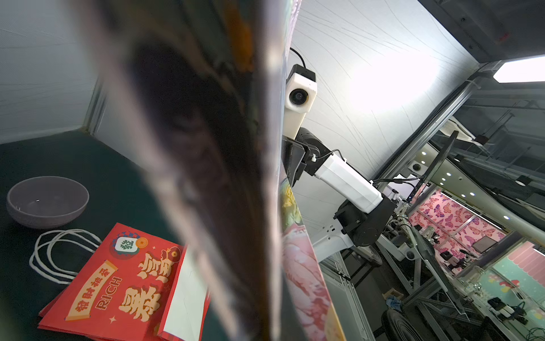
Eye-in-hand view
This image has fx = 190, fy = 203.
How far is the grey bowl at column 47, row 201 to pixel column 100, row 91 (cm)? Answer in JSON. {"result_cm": 42.1}
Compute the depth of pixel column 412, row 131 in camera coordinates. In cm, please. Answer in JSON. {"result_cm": 69.9}
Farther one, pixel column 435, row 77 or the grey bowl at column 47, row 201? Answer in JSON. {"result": "pixel column 435, row 77"}
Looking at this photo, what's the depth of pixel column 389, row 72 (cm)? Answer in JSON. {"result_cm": 64.1}
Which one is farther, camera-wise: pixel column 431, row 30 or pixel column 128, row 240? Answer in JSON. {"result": "pixel column 431, row 30"}
